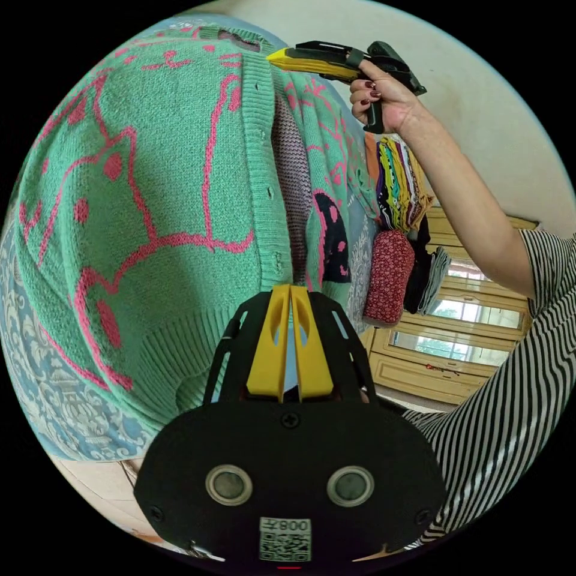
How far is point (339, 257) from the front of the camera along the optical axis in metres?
0.330

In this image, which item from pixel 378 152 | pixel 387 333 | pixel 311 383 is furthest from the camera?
pixel 387 333

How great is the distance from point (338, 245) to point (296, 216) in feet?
0.336

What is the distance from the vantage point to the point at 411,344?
153.3cm

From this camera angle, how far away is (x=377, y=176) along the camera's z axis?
61.4 cm

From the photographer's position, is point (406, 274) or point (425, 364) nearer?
point (406, 274)

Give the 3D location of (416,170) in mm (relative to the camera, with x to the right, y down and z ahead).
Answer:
(556, -546, 499)

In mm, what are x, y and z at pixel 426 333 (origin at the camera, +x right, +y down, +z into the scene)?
(1436, 421, 1406)

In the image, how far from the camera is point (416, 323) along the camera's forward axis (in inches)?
58.35

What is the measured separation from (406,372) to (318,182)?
2.086 m

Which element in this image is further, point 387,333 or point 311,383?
point 387,333

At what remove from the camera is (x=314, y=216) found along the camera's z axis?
11.18 inches

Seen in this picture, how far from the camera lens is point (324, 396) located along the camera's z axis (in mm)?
62

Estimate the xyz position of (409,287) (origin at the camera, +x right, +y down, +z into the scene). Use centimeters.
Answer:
(75.7, -4.0, 92.0)

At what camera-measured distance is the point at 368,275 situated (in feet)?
2.353

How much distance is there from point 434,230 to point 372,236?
1251 millimetres

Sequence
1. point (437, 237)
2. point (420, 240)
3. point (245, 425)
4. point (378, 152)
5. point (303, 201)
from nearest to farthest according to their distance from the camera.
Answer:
point (245, 425) < point (303, 201) < point (378, 152) < point (420, 240) < point (437, 237)

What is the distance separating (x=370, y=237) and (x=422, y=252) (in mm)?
572

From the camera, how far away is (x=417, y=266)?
0.910m

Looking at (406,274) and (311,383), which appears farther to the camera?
(406,274)

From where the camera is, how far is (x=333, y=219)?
28.6 centimetres

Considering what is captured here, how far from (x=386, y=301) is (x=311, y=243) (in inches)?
20.83

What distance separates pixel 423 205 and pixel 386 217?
0.208 metres
